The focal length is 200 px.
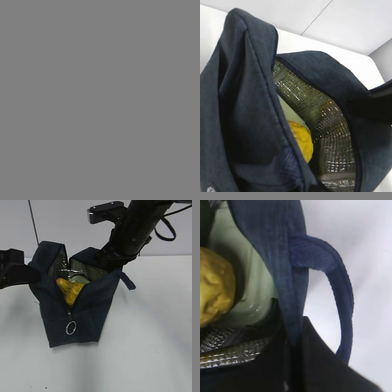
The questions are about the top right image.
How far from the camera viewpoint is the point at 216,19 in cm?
41.7

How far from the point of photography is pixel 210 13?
0.412 metres

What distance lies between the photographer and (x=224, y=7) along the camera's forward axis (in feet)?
1.434

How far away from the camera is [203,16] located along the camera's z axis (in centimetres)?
39.6
